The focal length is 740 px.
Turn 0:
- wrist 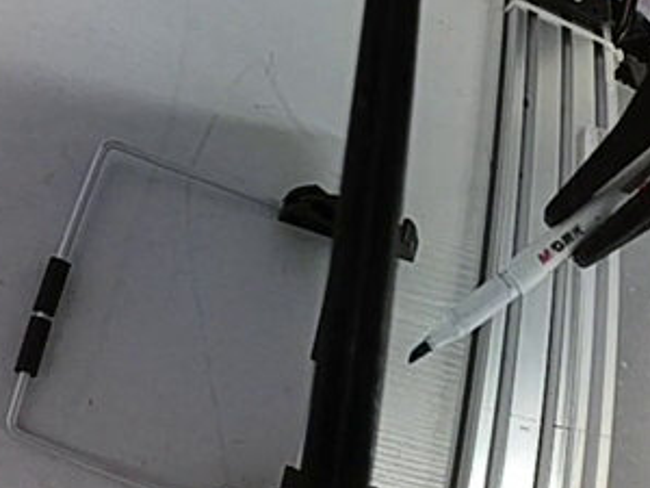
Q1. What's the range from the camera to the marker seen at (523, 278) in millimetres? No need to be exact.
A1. about 195 mm

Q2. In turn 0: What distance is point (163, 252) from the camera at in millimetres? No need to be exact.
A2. about 353 mm

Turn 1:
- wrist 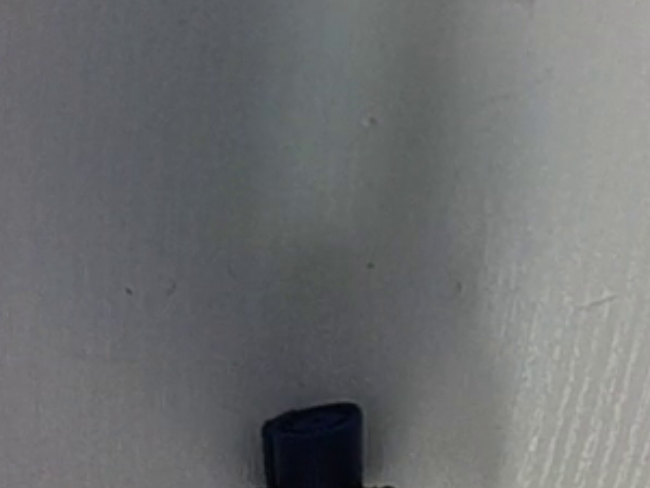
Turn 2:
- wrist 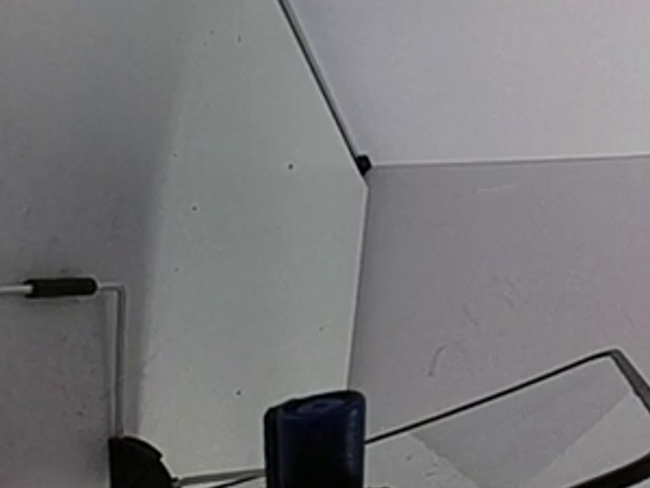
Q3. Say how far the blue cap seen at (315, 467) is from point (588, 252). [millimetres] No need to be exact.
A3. about 976 mm

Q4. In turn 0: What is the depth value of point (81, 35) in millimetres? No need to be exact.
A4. about 377 mm

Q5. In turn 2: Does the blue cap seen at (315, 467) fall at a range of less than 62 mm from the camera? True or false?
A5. false

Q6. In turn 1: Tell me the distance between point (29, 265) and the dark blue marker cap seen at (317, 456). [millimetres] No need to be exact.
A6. about 45 mm

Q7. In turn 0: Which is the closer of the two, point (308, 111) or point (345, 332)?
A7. point (345, 332)

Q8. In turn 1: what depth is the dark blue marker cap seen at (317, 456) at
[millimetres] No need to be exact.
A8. about 94 mm

